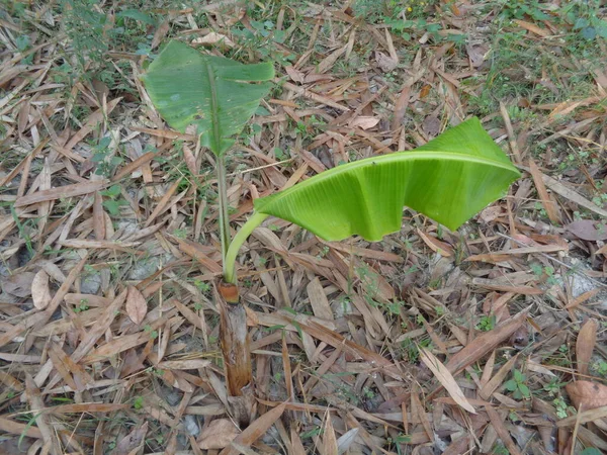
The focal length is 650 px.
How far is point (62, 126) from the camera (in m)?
1.429
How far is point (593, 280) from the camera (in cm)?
129.3
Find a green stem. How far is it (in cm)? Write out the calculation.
Position in the image: (223, 206)
Opposite edges: (221, 155), (225, 263)
Apparent size = √((225 - 221)² + (263 - 155)²) = 108 px
Physical size ≈ 15.4 cm
Distance = focal length × physical size / apparent size = 650 × 15.4 / 108 = 92.7 cm
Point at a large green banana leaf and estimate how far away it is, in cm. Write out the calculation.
Position in the image: (399, 185)
Opposite edges: (257, 211), (510, 163)
Apparent size = √((510 - 257)² + (211 - 163)²) = 258 px
Physical size ≈ 35.5 cm
Distance = focal length × physical size / apparent size = 650 × 35.5 / 258 = 89.4 cm
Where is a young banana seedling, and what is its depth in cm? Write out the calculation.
Position in the image: (322, 195)
Opposite edges: (152, 101), (483, 207)
Apparent size = √((483 - 152)² + (207 - 101)²) = 348 px
Physical size ≈ 48.9 cm
Distance = focal length × physical size / apparent size = 650 × 48.9 / 348 = 91.3 cm
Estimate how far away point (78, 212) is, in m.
1.302
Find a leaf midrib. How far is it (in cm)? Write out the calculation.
Position in the image: (387, 159)
Opposite edges: (260, 199), (511, 165)
Apparent size = √((511 - 260)² + (199 - 165)²) = 253 px
Physical size ≈ 34.2 cm
Distance = focal length × physical size / apparent size = 650 × 34.2 / 253 = 87.9 cm
